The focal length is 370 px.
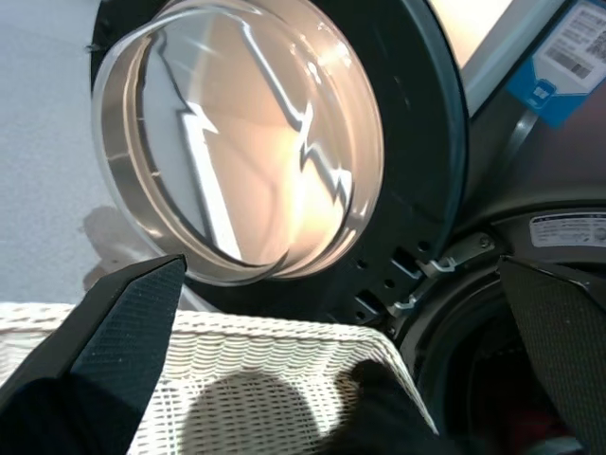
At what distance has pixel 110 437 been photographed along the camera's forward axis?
0.229ft

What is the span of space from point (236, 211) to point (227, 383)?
16.1 centimetres

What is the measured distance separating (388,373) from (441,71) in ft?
0.928

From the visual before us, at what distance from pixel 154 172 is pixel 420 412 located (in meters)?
0.369

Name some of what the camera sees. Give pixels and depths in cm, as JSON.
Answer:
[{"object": "blue-and-white label", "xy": [568, 53], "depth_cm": 25.6}]

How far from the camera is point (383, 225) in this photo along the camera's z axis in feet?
1.074

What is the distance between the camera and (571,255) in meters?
0.268

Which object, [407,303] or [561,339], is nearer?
[561,339]

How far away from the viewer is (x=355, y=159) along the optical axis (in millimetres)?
297

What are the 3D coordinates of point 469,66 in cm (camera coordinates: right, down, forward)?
(13.6, -13.3, 29.9)

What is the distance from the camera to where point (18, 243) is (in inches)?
24.56

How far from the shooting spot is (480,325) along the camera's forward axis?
0.327 metres

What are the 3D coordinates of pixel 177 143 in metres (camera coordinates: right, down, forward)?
(-0.129, -0.090, 0.384)

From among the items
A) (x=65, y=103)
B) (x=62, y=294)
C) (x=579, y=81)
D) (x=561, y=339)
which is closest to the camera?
(x=561, y=339)

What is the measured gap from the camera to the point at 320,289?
0.390 m

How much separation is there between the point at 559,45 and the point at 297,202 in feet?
0.733

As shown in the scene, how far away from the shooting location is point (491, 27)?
0.282 meters

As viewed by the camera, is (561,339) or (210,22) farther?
(210,22)
